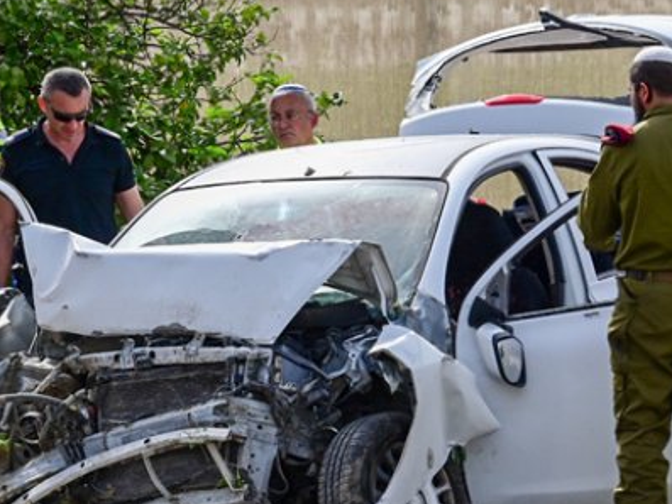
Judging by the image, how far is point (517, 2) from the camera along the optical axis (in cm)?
3606

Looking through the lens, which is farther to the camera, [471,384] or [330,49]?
[330,49]

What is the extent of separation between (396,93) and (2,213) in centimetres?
1615

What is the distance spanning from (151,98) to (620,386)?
9943 mm

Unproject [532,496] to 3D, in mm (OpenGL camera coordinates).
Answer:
(688, -858, -16605)

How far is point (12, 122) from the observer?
24369mm

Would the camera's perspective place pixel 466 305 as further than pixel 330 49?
No

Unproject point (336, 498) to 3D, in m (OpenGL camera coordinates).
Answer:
(0.00, -0.79, -15.09)

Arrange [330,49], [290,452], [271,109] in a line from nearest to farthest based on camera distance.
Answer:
[290,452] < [271,109] < [330,49]

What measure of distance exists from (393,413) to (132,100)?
9400 millimetres

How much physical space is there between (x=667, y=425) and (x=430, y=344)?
2.78 ft

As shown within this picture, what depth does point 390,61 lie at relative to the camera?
35482 mm

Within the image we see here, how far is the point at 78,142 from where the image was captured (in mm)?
20127

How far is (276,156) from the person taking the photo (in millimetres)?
18593

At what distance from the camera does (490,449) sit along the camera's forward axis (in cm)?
1634

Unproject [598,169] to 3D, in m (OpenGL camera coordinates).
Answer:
(0.87, 0.27, -15.65)

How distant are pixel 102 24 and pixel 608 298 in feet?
27.0

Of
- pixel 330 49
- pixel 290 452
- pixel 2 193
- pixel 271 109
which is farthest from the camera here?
pixel 330 49

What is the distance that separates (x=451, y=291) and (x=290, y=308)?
1.83 metres

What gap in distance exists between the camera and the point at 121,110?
2461 cm

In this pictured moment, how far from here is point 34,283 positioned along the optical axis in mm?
16267

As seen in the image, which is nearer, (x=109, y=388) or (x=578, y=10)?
(x=109, y=388)

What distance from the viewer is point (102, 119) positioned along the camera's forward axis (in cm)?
2456
